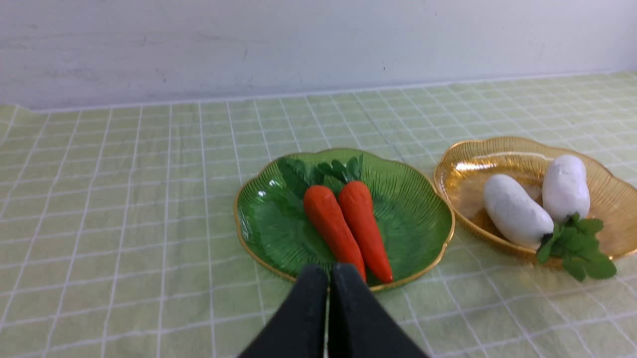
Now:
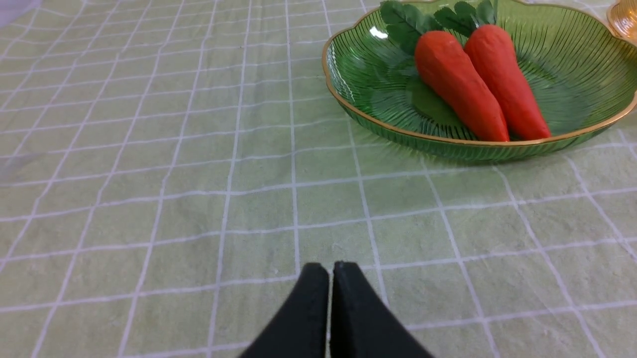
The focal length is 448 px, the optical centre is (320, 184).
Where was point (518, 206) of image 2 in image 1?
hidden
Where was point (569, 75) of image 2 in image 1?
[410, 218]
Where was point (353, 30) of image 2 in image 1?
[257, 179]
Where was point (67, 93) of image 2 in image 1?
[5, 230]
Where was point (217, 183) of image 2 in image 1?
[149, 322]
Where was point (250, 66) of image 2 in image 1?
[172, 202]
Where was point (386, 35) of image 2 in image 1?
[282, 182]
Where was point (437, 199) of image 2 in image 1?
hidden
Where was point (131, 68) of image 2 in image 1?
[63, 203]
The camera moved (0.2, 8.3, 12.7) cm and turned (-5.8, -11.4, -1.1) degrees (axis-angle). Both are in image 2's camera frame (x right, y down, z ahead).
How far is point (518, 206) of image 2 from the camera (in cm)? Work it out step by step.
Same point in image 1: hidden, so can't triangulate
Estimated depth ≈ 29.1 cm
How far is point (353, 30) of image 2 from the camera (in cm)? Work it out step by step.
Same point in image 1: (257, 179)
Lens distortion: small
Without the rotation = (257, 179) rotated by (5.8, 11.4, 1.1) degrees = (347, 133)
Disparity in y = 133 − 30 = 103 px
Pixels from centre = 133 − 184 = -51 px
Depth = (focal length × move down − pixels from centre × move ahead) ÷ disparity = (448 × 8.3 − (-51) × 12.7) ÷ 103 = (3718.4 − (-647.7)) ÷ 103 = 4366.1 ÷ 103 = 42.4 cm
